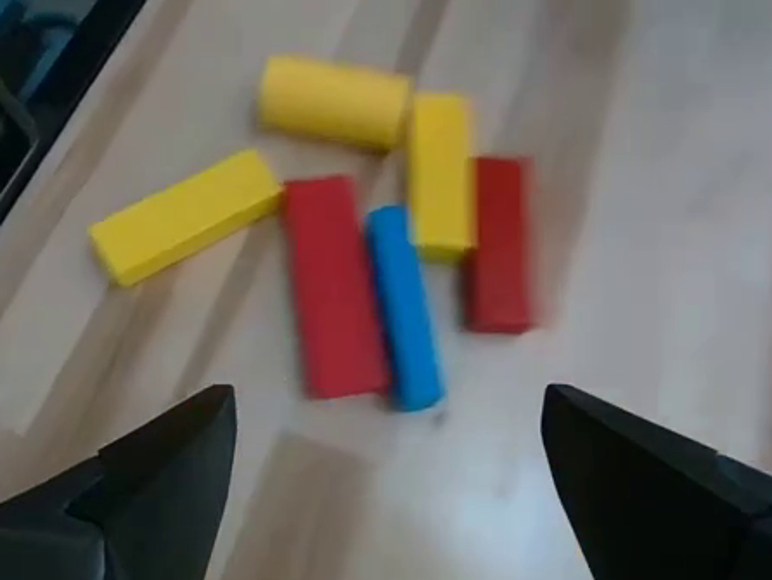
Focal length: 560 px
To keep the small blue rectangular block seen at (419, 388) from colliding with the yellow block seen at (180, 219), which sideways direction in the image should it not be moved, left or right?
left
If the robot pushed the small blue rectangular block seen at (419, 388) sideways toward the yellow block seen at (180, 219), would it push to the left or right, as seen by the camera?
left
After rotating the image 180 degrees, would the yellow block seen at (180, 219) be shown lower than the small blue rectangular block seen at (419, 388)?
yes
